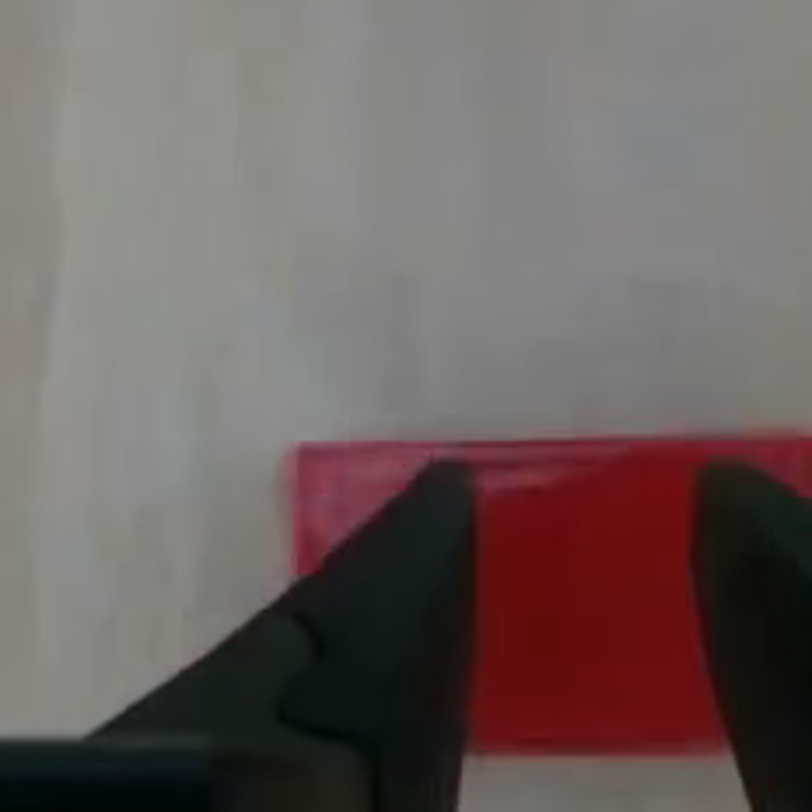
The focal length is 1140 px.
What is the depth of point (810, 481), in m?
0.132
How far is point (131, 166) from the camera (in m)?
0.149
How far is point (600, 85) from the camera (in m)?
0.144
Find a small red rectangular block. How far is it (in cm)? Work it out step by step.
Pixel: (575, 610)
Endpoints: (567, 440), (575, 755)
Apparent span = √((575 - 567)² + (755 - 440)²) = 315 px
Actual span ≈ 3.4 cm
Distance = focal length · actual span / apparent span = 1140 · 3.4 / 315 = 12.3 cm
